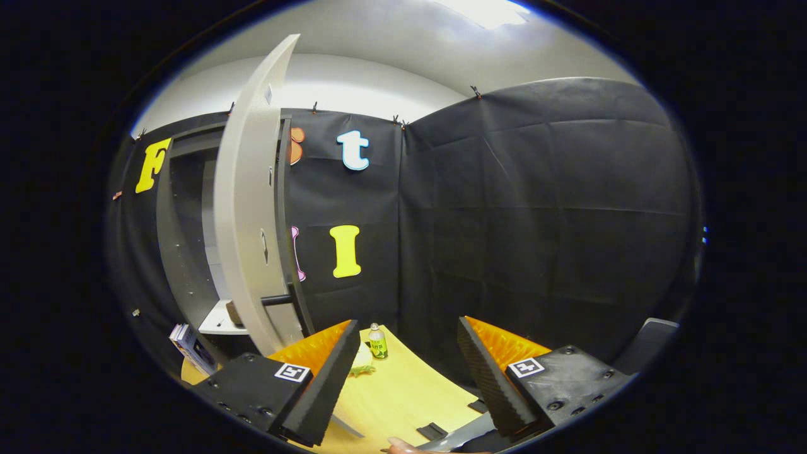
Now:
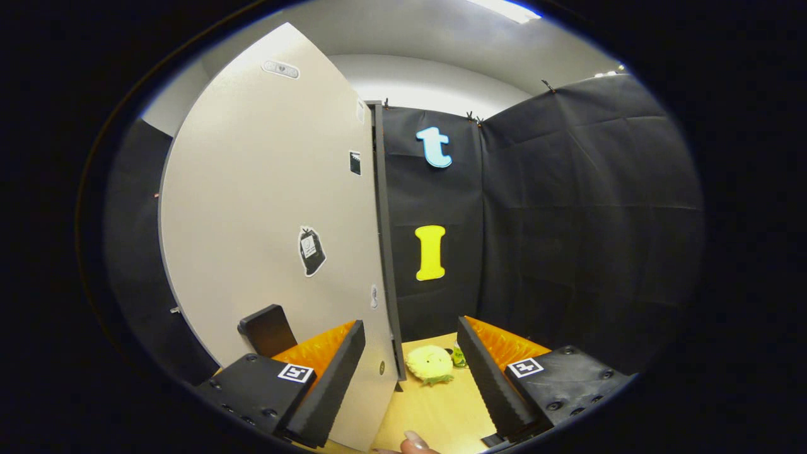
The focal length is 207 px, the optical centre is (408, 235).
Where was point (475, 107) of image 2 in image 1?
[403, 110]
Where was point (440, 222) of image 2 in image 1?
[354, 222]
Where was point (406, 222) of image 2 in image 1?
[321, 222]
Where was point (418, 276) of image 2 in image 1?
[335, 273]
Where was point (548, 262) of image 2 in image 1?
[458, 259]
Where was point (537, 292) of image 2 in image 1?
[450, 287]
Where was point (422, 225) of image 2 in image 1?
[337, 225]
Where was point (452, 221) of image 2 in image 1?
[367, 220]
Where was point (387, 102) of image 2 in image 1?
[315, 106]
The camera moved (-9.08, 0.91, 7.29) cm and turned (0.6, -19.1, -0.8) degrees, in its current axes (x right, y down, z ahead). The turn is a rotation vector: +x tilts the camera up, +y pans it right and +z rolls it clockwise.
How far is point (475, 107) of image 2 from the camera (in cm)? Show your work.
In image 1: (403, 110)
Lens distortion: too large to triangulate
Estimated depth ≈ 124.0 cm
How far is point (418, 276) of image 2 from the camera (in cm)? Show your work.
In image 1: (335, 273)
Lens distortion: too large to triangulate
Estimated depth ≈ 114.4 cm
